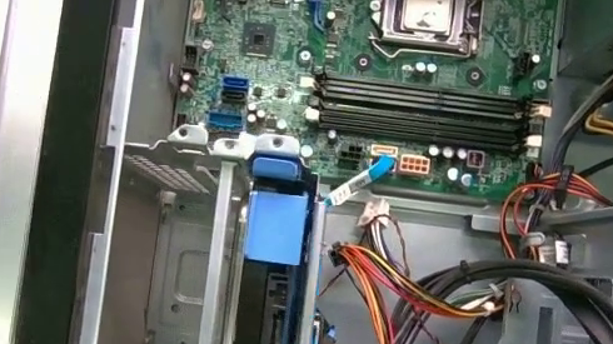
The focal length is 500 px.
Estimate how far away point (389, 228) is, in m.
0.34
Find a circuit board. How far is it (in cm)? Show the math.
Location: (260, 34)
Endpoints: (188, 34), (549, 73)
Apparent span = sqrt((549 - 188)^2 + (73 - 34)^2) = 363 px
Actual span ≈ 24.9 cm
Distance = focal length * actual span / apparent span = 500 * 24.9 / 363 = 34.3 cm
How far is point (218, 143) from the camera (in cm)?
19.2
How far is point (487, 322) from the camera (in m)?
0.34
